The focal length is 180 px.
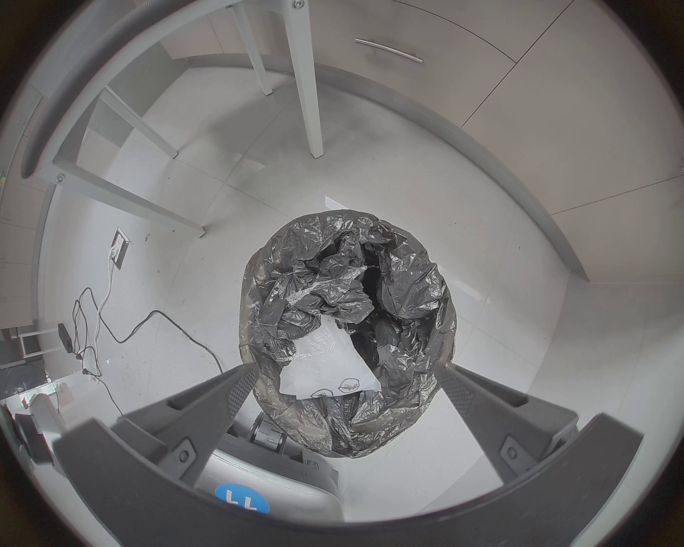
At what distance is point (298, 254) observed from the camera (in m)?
0.159

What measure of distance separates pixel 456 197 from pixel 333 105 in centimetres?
45.4

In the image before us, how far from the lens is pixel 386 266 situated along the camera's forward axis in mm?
165

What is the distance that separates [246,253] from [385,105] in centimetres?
59.8

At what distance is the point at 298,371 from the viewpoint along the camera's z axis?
0.161 meters

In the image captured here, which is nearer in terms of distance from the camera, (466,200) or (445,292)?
(445,292)

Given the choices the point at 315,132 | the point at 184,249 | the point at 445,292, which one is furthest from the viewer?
the point at 184,249

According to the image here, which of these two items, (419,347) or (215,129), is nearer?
(419,347)

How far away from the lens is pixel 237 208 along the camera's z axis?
0.416 metres

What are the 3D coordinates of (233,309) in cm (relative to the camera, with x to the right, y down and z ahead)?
(-26.9, 9.0, 40.9)

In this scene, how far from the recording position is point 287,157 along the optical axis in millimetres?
426

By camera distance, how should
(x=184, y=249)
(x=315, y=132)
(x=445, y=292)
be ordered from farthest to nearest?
(x=184, y=249) → (x=315, y=132) → (x=445, y=292)

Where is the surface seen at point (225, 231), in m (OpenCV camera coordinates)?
(-0.295, -0.106, 0.413)

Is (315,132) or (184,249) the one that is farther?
(184,249)

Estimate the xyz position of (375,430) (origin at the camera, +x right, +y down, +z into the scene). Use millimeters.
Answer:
(37, 176, 167)

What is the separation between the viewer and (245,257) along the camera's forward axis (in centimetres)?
41.4

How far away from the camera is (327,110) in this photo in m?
0.436

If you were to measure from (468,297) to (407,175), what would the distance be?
369 millimetres

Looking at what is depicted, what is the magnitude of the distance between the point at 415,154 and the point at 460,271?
0.349m

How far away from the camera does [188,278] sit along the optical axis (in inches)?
15.91

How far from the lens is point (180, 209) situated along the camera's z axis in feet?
1.335

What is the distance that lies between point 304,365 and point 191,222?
16.95 inches

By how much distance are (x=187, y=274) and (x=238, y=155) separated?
0.356m
